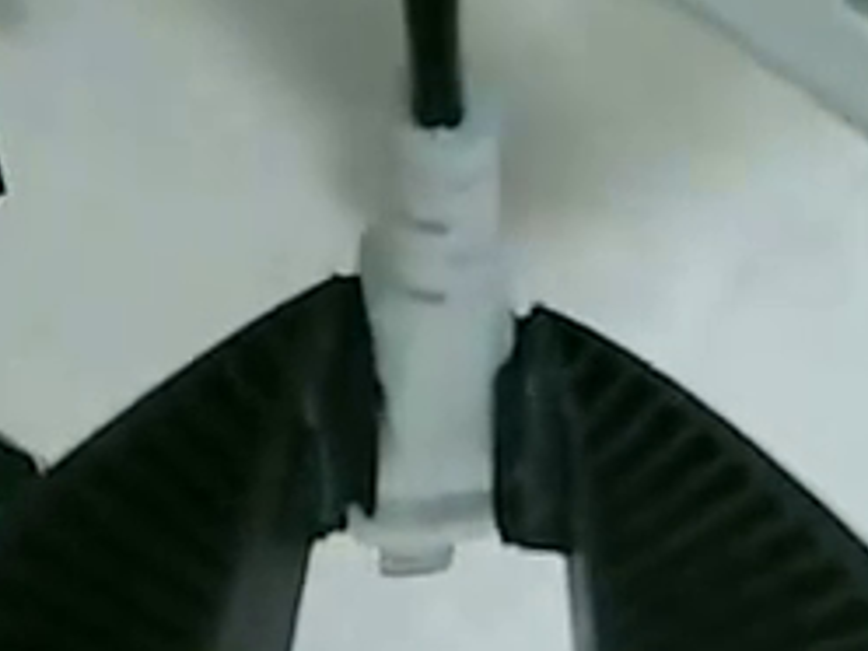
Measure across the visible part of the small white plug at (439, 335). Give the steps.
Physical span ≈ 1.1 cm
Edge pixels: (373, 336), (513, 334)
Span in pixels = √((513 - 373)² + (336 - 334)²) = 140 px
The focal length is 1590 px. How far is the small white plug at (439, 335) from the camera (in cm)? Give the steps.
Distance = focal length · physical span / span in pixels = 1590 · 1.1 / 140 = 12.5 cm
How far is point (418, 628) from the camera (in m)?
0.182
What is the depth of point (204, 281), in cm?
15.6
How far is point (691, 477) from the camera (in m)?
0.107
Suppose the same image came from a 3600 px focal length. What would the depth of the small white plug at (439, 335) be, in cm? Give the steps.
Distance = focal length · physical span / span in pixels = 3600 · 1.1 / 140 = 28.3 cm
